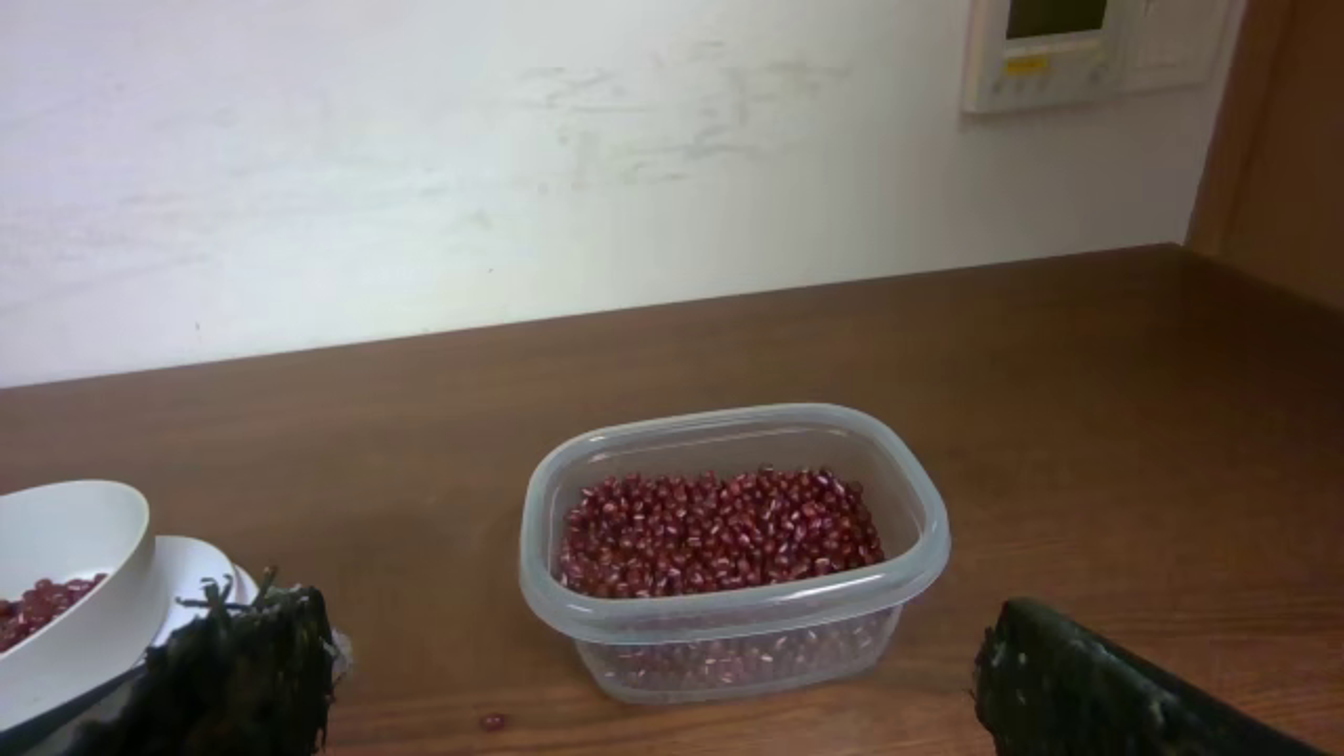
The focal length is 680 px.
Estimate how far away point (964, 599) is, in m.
0.307
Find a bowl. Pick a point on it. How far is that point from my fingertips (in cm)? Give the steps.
Where the fingertips would meet: pixel (664, 627), depth ≈ 9.5 cm
Bowl: pixel (813, 622), depth ≈ 22.7 cm
Forward = object depth − fingertip depth = 22.7 − 9.5 = 13.2 cm
Right of the fingertips ≈ 4.9 cm
Down from the fingertips ≈ 4.7 cm
Total distance = √(forward² + right² + down²) = √(13.2² + 4.9² + 4.7²) = 14.8 cm
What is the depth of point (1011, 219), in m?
0.627
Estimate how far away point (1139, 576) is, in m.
0.310
